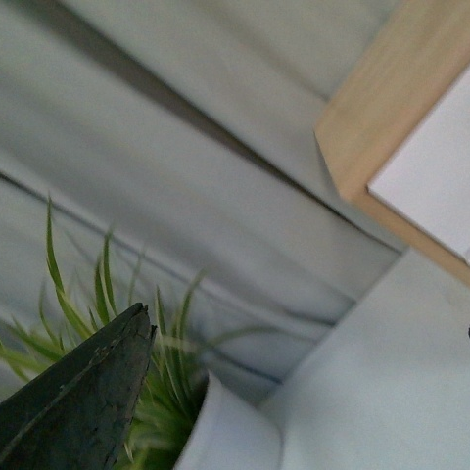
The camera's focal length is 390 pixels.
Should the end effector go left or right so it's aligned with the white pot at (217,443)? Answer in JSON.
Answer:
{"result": "left"}
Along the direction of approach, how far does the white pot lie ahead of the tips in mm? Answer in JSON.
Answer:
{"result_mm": 199}
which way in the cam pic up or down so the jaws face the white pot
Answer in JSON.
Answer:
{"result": "down"}
